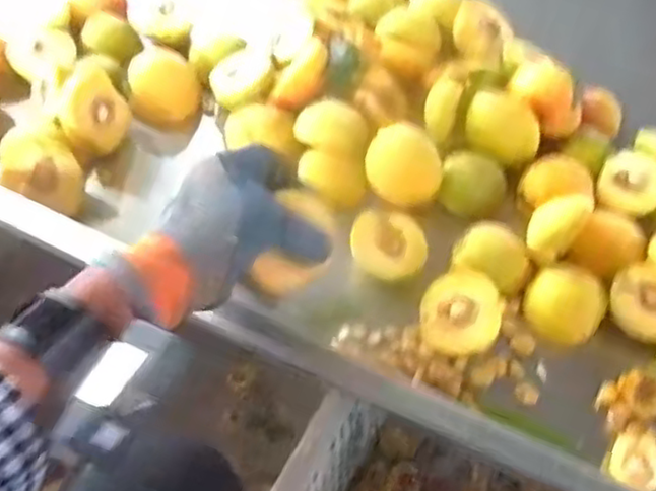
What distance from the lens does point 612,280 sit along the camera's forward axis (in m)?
0.507

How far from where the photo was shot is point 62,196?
567 mm

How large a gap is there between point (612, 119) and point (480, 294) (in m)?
0.239

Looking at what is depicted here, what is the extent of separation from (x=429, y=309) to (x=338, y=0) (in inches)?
15.17

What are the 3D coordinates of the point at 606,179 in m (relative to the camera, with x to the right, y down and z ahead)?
(0.230, -0.052, 0.575)

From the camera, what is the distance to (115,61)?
0.679 m

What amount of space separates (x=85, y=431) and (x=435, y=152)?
0.354m

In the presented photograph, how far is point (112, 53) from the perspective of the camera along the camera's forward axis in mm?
683

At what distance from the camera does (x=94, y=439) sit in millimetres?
311

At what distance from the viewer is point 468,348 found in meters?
0.475

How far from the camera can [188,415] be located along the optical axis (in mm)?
886

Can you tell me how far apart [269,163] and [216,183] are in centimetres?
5.4

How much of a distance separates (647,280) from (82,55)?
20.60 inches

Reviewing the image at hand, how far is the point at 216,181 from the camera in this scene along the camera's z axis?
1.336 ft

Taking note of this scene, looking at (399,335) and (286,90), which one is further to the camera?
(286,90)

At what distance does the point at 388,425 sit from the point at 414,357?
0.408 meters

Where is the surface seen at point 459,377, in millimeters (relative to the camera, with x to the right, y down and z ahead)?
(92, 94, 477)

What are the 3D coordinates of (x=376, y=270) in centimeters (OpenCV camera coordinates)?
(3.7, 2.1, 52.0)

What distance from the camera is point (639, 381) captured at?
469 mm
